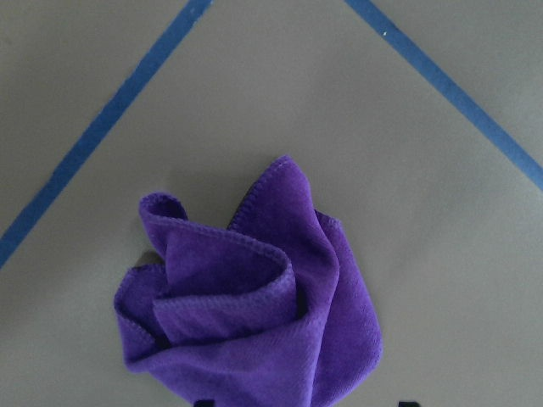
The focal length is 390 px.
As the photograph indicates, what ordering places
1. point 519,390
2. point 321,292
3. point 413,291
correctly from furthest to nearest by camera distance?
point 519,390, point 413,291, point 321,292

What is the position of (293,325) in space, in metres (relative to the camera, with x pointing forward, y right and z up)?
(0.172, 0.009, -0.054)

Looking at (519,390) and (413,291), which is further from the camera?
(519,390)

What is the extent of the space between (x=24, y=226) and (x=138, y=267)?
6.7 centimetres

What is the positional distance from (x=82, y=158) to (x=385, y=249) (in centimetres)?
18.5

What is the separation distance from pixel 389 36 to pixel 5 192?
23.1 centimetres

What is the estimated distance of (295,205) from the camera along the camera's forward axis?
0.694 feet

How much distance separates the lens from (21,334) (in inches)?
8.89

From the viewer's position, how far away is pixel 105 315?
23.0cm

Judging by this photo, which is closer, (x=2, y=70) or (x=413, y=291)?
(x=2, y=70)

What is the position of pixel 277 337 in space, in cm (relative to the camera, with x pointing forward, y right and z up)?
(17.2, 0.2, -6.0)

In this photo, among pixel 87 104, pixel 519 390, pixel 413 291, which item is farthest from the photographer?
pixel 519 390

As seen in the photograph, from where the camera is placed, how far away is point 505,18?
23.1 cm

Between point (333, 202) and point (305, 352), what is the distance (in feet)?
0.304

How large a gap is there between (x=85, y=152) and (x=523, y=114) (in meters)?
0.260

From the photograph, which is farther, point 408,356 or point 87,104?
point 408,356

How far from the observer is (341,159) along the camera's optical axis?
9.14 inches

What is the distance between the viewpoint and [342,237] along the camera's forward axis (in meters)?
0.228

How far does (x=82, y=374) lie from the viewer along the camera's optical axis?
0.233 metres

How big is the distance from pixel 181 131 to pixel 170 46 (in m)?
0.045

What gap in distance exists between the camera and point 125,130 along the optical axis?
8.51 inches

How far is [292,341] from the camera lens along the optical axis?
0.172 metres

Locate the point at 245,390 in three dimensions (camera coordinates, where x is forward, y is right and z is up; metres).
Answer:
(0.189, -0.013, -0.091)
